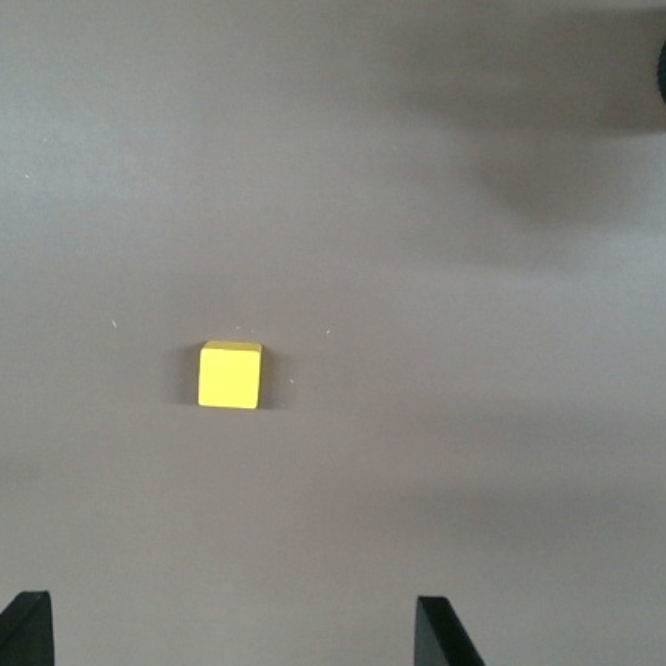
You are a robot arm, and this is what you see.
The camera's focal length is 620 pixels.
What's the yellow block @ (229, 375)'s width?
roughly 0.051 meters
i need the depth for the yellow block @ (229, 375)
roughly 0.518 meters
